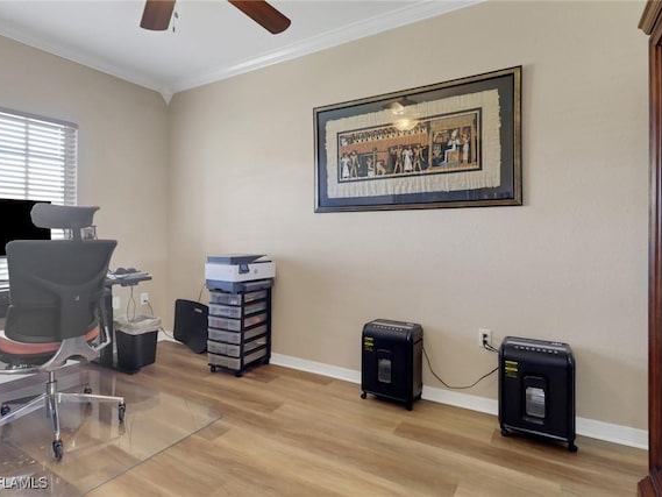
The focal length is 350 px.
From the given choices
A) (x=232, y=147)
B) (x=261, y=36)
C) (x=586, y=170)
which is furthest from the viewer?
(x=232, y=147)

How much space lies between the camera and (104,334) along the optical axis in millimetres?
2254

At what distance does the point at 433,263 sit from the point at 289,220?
1268 mm

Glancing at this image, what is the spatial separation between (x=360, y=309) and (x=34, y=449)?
2.01 meters

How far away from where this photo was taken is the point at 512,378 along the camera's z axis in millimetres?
1881

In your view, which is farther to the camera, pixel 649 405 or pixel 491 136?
pixel 491 136

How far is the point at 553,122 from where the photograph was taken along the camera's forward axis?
6.60 ft

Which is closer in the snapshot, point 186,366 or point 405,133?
point 405,133

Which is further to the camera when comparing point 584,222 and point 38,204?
point 38,204

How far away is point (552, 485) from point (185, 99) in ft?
13.7

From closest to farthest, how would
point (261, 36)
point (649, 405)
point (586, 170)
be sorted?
point (649, 405) → point (586, 170) → point (261, 36)

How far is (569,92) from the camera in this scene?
197 centimetres

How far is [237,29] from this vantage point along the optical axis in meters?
2.69

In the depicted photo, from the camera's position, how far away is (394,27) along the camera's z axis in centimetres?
249

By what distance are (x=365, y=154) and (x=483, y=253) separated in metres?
1.09

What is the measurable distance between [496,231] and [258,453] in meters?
1.85

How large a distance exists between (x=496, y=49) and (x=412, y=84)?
0.54 metres

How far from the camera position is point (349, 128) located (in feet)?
8.79

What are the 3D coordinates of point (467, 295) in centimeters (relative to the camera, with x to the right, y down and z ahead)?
(89, 30, 227)

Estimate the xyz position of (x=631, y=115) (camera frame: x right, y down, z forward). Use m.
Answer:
(1.59, -0.70, 1.82)

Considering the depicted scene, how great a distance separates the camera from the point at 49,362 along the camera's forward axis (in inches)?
74.6

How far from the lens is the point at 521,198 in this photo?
6.87 feet

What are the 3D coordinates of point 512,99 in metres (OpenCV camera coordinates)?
(1.09, -0.90, 2.10)
